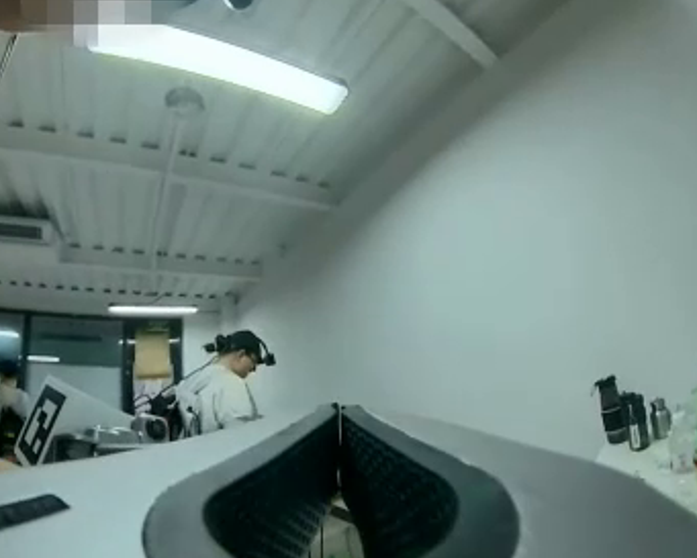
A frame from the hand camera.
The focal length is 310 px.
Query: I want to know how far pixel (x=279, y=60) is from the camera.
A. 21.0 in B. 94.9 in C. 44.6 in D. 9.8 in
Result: C.
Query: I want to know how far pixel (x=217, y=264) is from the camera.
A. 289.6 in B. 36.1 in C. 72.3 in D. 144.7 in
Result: D.
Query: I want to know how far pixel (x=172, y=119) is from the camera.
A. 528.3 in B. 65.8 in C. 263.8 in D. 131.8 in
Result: B.
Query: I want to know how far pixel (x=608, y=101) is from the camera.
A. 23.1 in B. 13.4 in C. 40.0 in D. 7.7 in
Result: C.
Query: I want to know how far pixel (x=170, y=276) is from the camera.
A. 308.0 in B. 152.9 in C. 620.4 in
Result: B.
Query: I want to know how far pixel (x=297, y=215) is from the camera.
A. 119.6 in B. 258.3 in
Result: A.
